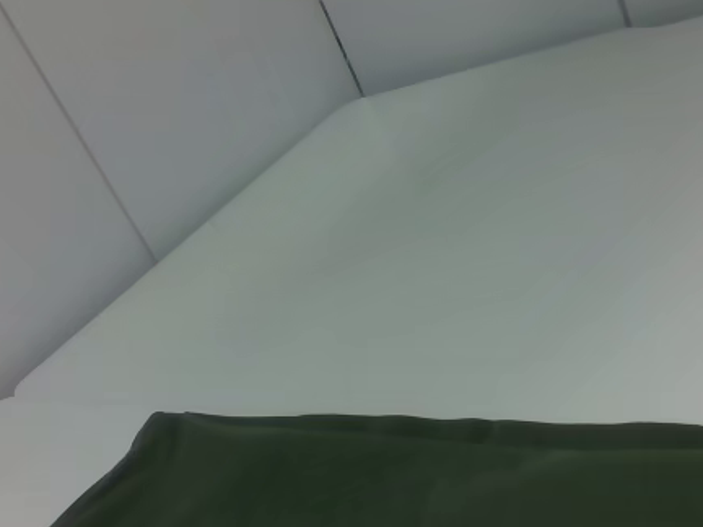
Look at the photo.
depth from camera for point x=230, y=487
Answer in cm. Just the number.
58.6
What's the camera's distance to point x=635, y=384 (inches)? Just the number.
19.6
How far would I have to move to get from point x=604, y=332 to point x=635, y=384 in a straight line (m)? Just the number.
0.059
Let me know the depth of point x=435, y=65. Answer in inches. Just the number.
46.2
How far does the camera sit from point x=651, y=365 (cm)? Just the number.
50.6
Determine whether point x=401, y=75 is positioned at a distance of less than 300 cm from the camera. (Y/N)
Y
